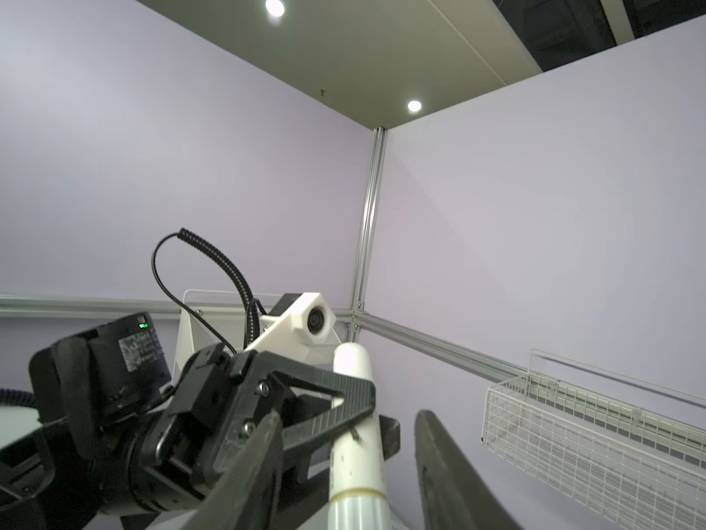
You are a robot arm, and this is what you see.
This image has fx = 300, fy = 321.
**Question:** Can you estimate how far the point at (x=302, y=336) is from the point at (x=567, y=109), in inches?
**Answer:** 24.6 inches

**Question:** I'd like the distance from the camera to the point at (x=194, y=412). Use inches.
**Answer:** 5.8 inches

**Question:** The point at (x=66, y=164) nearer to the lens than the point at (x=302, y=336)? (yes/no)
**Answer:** No

